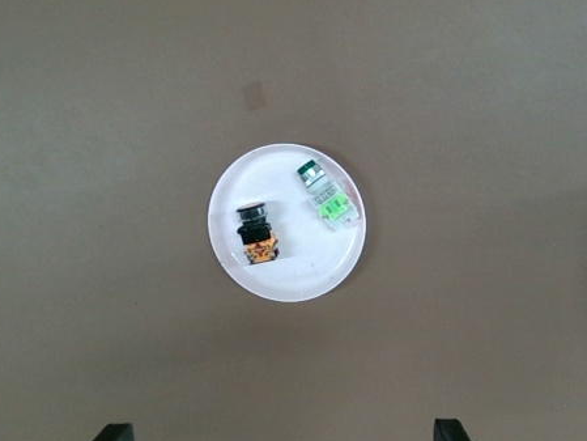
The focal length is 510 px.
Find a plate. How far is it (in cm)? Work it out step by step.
Pixel: (319, 255)
Opposite edges: (208, 223), (365, 223)
Size in pixels = 365 - 208 = 157 px
Actual size ≈ 18.3 cm
Depth = focal length * actual size / size in pixels = 510 * 18.3 / 157 = 59.4 cm
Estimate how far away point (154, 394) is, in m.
0.659
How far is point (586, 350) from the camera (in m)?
0.581
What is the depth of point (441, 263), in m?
0.582
